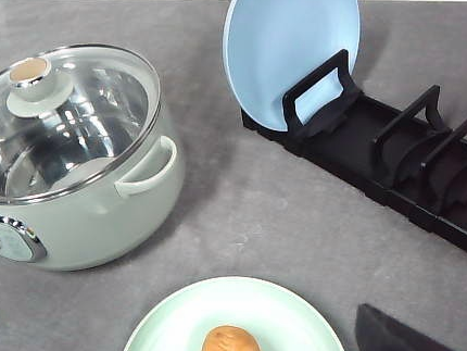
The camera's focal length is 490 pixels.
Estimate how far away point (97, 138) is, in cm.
61.9
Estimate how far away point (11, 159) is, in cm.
57.5
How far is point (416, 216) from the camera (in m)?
0.490
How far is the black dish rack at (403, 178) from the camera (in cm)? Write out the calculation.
True span ≈ 13.0 cm
Edge pixels: (375, 199), (439, 88)
Span in pixels = √((439 − 375)² + (199 − 88)²) = 128 px
Distance from the camera = focal length × true span ÷ span in pixels = 490 × 13.0 ÷ 128 = 49.8 cm
